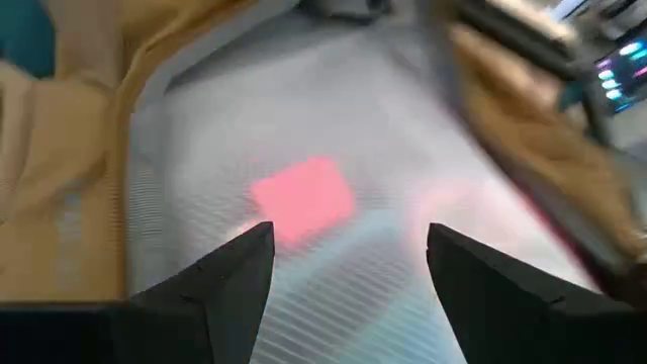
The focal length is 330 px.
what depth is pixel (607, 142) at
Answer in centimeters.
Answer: Around 43.1 cm.
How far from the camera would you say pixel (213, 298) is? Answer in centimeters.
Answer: Around 6.0 cm.
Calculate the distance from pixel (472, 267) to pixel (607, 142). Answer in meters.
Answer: Around 0.496 m.
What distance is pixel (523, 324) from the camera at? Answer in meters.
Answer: Around 0.063 m.
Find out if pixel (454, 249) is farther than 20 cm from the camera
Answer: Nope.
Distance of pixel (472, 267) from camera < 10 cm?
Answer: Yep.
